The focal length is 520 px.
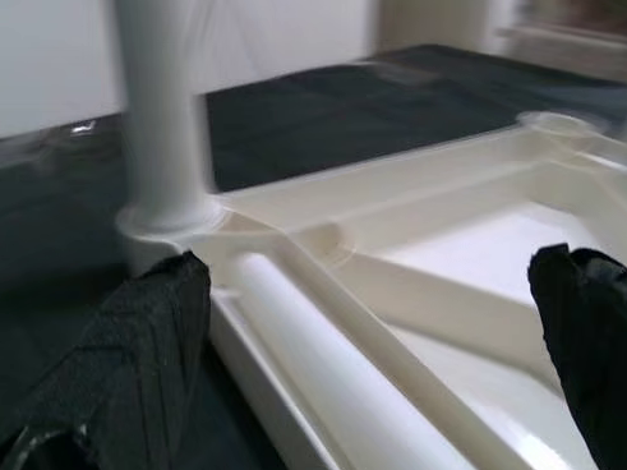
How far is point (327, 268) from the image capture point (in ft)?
0.846

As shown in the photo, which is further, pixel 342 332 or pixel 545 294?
pixel 342 332

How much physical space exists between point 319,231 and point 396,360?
0.111m

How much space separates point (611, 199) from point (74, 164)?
40.2cm

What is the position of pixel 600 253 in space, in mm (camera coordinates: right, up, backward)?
(51, -3, -89)

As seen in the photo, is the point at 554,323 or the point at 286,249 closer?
the point at 554,323

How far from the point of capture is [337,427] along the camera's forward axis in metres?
0.168

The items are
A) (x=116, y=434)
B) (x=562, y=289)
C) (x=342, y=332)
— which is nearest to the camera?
(x=116, y=434)

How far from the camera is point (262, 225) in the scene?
27.9 cm

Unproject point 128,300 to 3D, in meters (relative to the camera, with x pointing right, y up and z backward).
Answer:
(-0.028, -0.010, -0.080)

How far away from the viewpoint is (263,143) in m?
0.474

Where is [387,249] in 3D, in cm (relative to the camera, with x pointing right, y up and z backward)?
(4.4, -0.8, -30.2)

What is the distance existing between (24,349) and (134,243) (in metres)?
0.067

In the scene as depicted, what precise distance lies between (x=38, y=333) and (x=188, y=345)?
0.191 meters

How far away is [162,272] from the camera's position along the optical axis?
9.2cm

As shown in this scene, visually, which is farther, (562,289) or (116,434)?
(562,289)

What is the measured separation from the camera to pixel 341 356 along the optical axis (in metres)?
0.188

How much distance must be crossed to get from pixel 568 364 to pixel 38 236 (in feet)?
1.049

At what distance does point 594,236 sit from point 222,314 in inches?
9.39

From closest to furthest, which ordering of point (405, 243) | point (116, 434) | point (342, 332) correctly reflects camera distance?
point (116, 434)
point (342, 332)
point (405, 243)

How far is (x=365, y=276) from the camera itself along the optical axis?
0.251 m

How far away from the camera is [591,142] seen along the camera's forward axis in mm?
354

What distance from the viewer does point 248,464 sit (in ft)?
0.605
